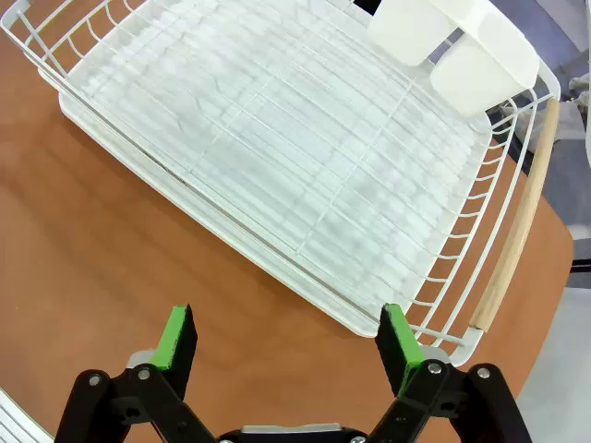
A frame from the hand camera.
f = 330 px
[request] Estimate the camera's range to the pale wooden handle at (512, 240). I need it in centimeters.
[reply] About 20.1 centimeters
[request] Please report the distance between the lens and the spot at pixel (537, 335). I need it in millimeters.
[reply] About 366 millimeters
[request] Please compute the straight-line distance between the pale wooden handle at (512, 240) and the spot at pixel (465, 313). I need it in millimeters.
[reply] About 174 millimeters
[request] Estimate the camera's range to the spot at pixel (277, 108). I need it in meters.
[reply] About 0.324 meters
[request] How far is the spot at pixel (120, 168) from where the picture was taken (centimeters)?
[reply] About 29.3 centimeters
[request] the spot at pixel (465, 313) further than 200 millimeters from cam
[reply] Yep
